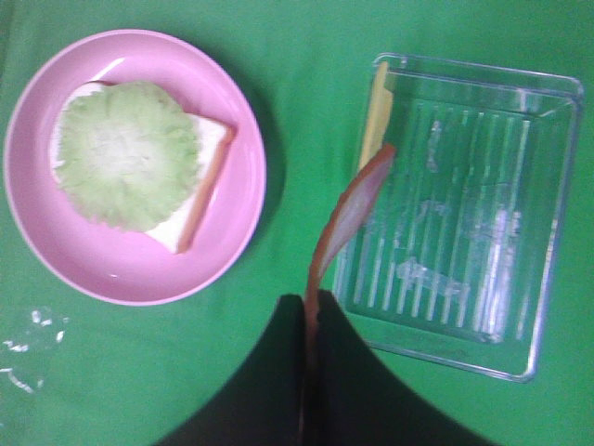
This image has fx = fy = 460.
Seen from the camera, point (154, 147) lies at a depth of 14.1 inches.
Along the camera's viewing axis, point (291, 120) is 14.7 inches out.
Between point (79, 308) and point (264, 433), the greater distance from the camera belongs to point (79, 308).
From where the picture was taken, point (289, 164) is about 14.7 inches away.
The picture puts point (303, 65) at a depth of 14.6 inches.
The straight-line distance between point (154, 147) and point (215, 227) is 3.1 inches.
In camera coordinates, point (215, 227) has a depth of 14.8 inches.
